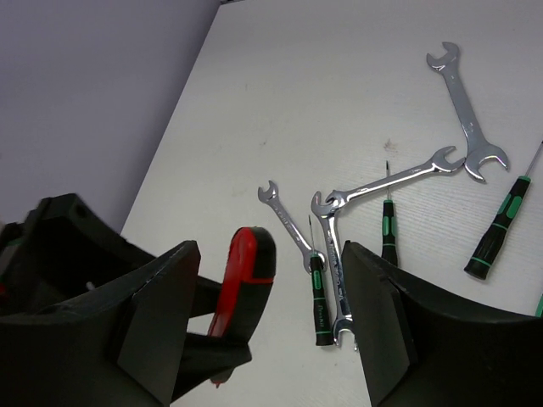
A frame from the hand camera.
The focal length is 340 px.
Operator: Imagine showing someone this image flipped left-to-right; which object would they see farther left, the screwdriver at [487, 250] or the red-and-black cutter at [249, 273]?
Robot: The screwdriver
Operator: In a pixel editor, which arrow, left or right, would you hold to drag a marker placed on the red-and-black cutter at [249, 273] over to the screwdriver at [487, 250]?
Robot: Right
